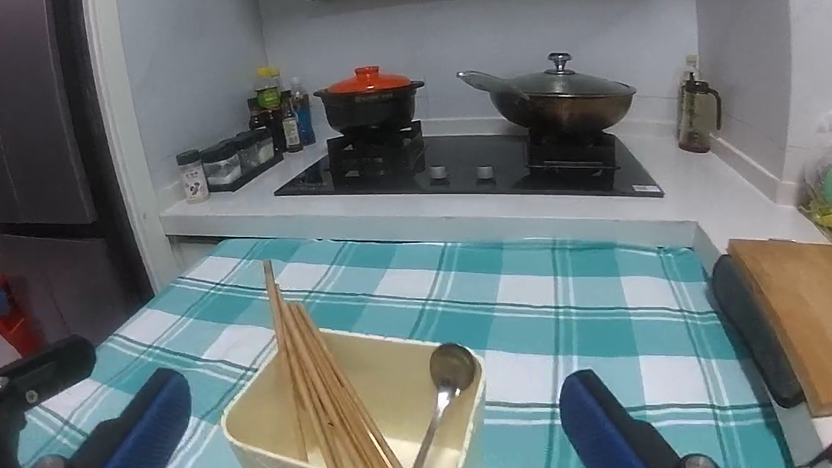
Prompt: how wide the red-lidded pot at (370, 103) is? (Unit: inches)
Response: Roughly 8 in.

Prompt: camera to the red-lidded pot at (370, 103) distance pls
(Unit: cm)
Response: Roughly 91 cm from the viewpoint.

